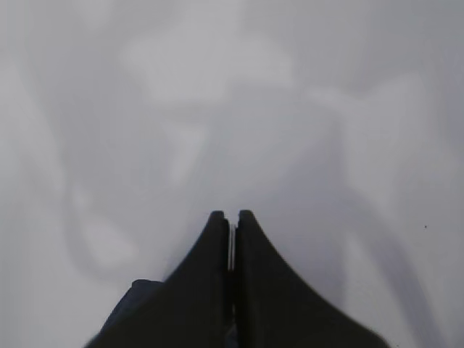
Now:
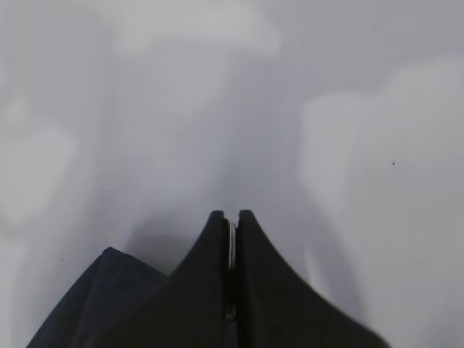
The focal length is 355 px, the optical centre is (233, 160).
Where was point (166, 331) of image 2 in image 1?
on the gripper
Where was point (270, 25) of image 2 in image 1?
[314, 105]
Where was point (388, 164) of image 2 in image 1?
[417, 221]
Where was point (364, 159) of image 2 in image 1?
[396, 216]
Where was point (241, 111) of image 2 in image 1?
[288, 172]
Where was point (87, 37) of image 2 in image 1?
[155, 107]
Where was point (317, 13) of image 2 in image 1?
[352, 98]
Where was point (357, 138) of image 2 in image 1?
[389, 199]
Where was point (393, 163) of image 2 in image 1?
[421, 220]
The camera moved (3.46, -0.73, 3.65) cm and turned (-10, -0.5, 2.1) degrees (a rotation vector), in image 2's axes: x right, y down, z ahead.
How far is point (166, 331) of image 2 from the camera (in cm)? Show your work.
Match in image 1: it moves with the camera, so can't triangulate
Estimated depth ≈ 5.9 cm
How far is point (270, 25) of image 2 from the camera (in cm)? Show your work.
Match in image 1: (314, 105)
Lens distortion: small
Corrected for the turn = (314, 105) rotated by (10, 0.5, -2.1) degrees = (318, 36)
Parallax in x = 318 − 270 = 48 px
Pixels from centre = 318 − 233 = 85 px
Depth = (focal length × move right − pixels from centre × move ahead) / parallax = (355 × 3.46 − 85 × 3.65) / 48 = (1228.3 − 310.25) / 48 = 918.05 / 48 = 19.1 cm
